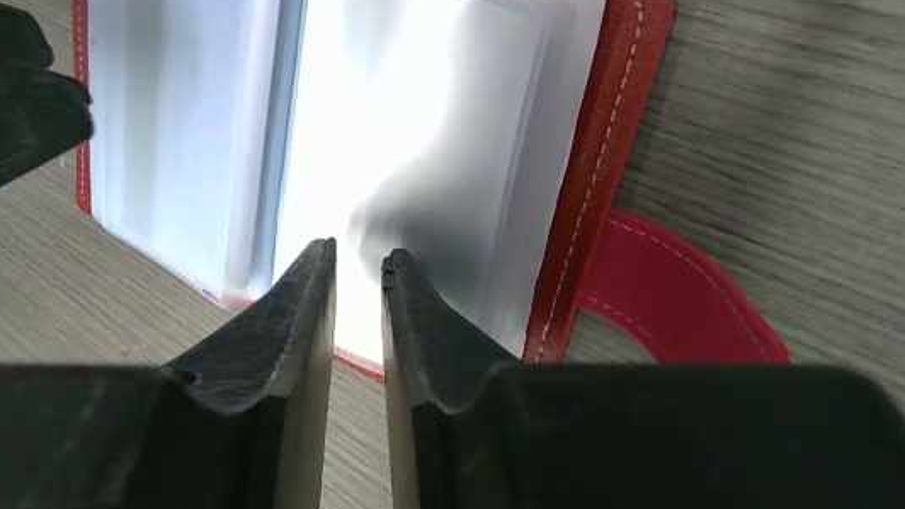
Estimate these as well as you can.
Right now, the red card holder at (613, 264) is 2 inches from the gripper tips.
